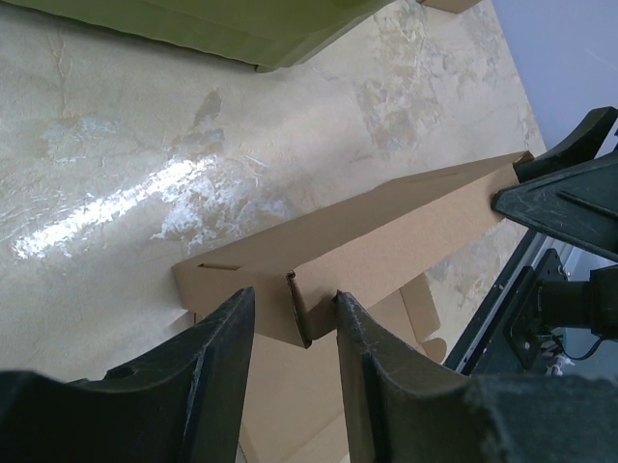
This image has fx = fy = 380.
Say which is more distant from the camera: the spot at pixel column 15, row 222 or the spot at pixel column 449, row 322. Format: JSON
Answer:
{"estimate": "spot at pixel column 449, row 322"}
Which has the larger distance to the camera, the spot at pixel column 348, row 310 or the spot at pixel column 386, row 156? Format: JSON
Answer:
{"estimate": "spot at pixel column 386, row 156"}
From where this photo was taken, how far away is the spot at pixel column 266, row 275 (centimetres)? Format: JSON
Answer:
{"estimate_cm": 15.4}
